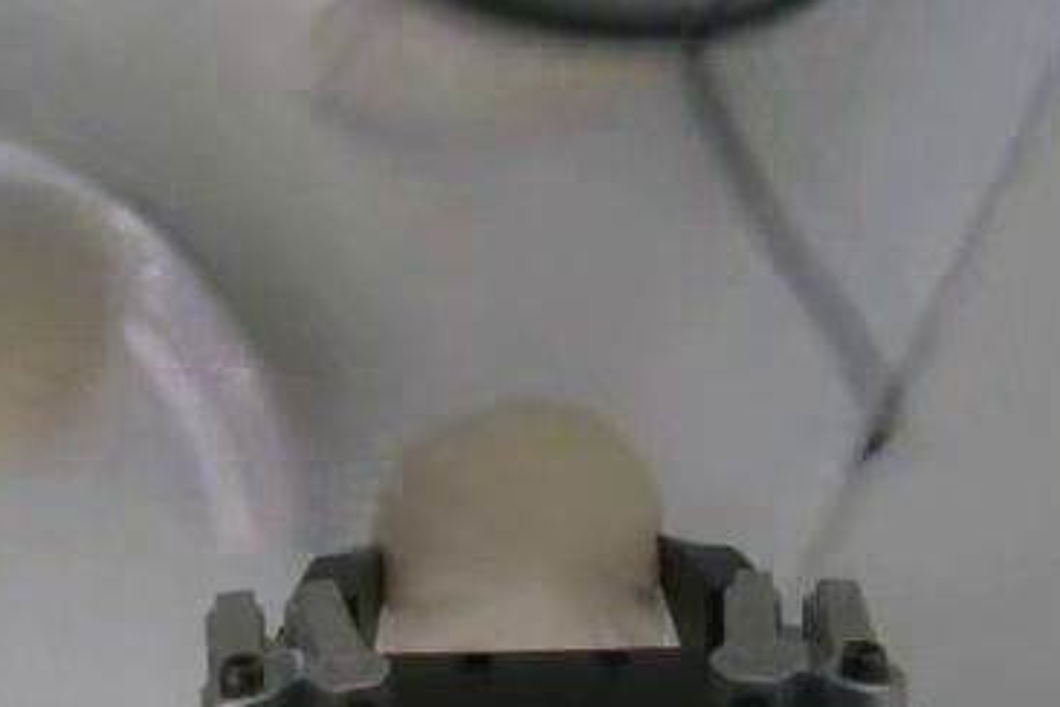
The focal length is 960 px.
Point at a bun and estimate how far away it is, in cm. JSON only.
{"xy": [519, 508], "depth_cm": 22.9}
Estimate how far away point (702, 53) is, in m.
0.45
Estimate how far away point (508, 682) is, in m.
0.16
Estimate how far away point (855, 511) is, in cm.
48.4
